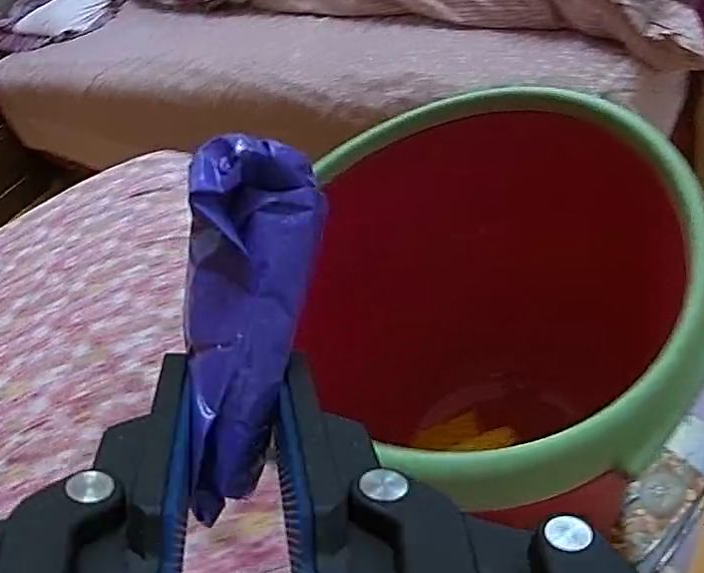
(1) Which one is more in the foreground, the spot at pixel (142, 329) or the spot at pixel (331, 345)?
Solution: spot at pixel (142, 329)
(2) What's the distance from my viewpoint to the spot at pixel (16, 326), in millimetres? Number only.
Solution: 370
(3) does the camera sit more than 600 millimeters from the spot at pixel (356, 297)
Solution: no
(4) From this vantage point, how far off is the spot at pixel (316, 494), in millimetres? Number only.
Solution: 79
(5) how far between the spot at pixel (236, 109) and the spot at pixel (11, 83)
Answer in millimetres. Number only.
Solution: 1034
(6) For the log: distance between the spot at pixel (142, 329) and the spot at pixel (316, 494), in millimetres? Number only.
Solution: 277
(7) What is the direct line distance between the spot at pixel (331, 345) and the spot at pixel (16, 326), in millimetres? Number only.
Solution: 214
